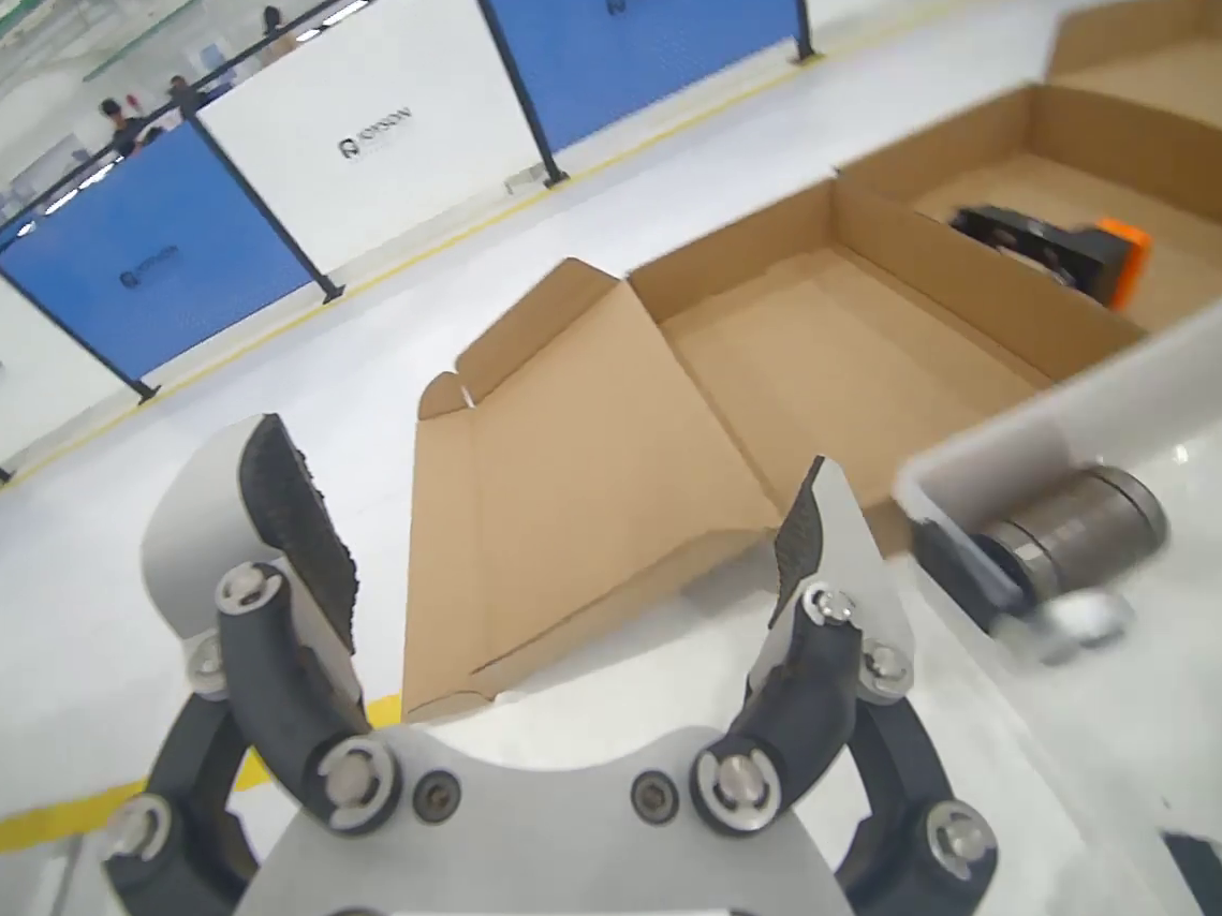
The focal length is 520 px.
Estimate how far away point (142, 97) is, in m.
2.906
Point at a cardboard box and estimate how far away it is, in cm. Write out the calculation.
Pixel: (620, 437)
Edges: (413, 523), (1050, 282)
Apparent span = √((1050 − 413)² + (523 − 282)²) = 681 px
Physical span ≈ 48.6 cm
Depth = focal length × physical span / apparent span = 520 × 48.6 / 681 = 37.1 cm
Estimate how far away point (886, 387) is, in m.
0.363
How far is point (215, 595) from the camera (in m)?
0.081
